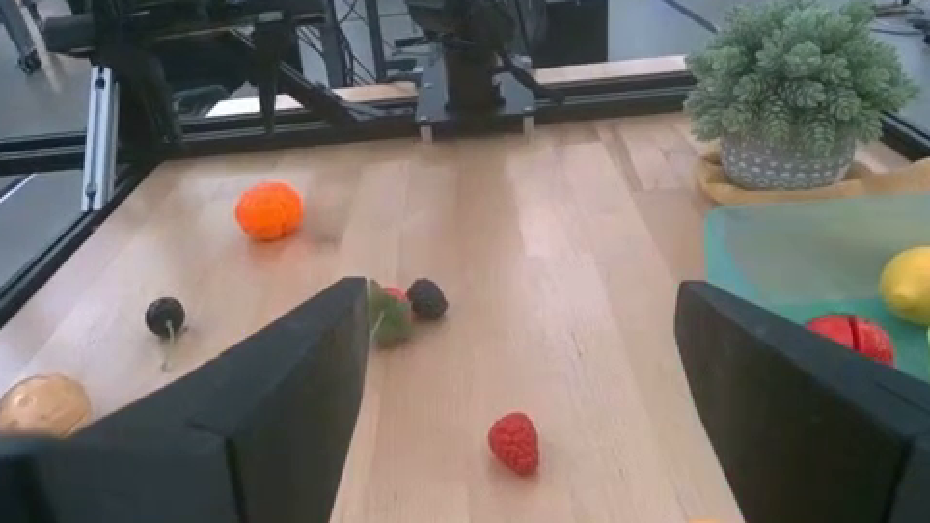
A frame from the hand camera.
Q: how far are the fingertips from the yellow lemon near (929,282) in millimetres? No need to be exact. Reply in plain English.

From the fingertips, the distance to the yellow lemon near (929,282) comes to 328mm.

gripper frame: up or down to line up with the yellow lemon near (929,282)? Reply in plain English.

In the gripper frame, the vertical direction toward the yellow lemon near (929,282) is down.

